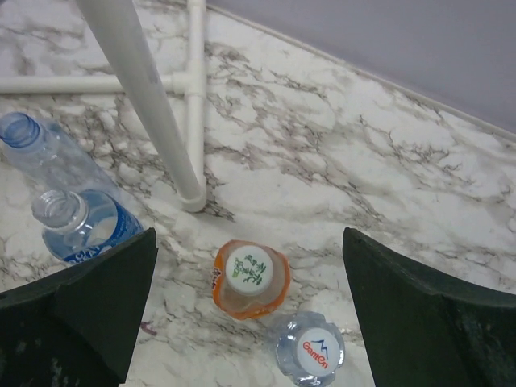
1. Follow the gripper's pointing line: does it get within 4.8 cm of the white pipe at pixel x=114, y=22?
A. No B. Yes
A.
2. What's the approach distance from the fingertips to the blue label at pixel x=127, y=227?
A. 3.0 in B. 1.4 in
A.
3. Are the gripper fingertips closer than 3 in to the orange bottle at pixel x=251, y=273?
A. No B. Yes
B.
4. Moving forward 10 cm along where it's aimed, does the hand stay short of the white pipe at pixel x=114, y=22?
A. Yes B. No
B.
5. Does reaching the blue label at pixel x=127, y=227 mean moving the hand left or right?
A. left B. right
A.
